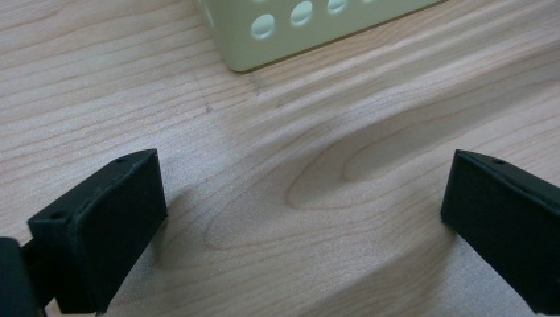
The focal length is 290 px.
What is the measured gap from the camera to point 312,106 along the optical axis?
12.0 cm

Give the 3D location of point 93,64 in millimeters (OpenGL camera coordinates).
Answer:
(-83, 42, -127)

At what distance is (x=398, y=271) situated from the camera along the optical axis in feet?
0.314

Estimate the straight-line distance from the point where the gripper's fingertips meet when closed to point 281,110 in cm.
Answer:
2.5

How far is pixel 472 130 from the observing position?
0.117m

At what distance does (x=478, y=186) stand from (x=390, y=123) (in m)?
0.048

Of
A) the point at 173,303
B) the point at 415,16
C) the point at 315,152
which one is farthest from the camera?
the point at 415,16

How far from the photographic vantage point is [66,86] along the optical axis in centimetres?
12.2

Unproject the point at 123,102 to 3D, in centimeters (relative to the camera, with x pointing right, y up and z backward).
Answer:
(-6.6, 2.4, -11.9)

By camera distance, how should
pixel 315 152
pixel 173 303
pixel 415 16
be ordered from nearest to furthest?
pixel 173 303
pixel 315 152
pixel 415 16

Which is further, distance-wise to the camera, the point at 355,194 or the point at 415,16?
the point at 415,16

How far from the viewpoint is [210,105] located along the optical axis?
120 millimetres

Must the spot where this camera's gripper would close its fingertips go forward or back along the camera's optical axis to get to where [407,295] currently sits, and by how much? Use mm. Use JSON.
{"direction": "back", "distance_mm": 19}

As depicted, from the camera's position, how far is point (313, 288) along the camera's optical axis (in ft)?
0.305

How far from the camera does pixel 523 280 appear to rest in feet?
0.214

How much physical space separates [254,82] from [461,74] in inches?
3.67

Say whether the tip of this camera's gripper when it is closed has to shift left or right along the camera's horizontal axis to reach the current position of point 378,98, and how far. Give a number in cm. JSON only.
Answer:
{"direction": "right", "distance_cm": 3.2}

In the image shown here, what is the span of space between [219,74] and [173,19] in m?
0.042

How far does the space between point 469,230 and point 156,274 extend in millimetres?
97

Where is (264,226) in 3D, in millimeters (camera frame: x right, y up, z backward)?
(-5, -24, -101)

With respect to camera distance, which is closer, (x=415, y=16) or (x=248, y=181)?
(x=248, y=181)

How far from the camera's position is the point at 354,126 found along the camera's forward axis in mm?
117

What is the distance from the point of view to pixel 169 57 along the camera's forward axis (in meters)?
0.129

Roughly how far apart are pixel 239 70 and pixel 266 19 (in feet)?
0.084

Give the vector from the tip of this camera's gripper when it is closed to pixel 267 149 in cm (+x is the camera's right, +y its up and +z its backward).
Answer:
(-1.5, 0.5, 0.0)

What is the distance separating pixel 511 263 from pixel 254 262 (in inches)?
2.77

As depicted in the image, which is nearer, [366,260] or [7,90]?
[366,260]
